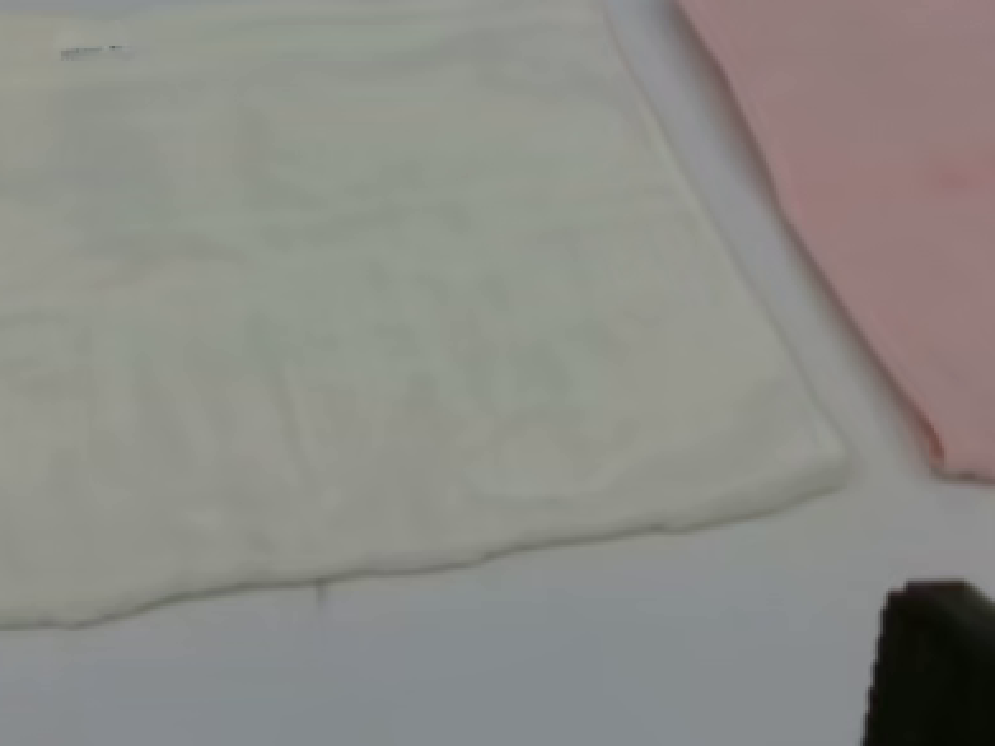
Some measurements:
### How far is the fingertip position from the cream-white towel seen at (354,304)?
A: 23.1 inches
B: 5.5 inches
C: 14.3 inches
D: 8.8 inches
C

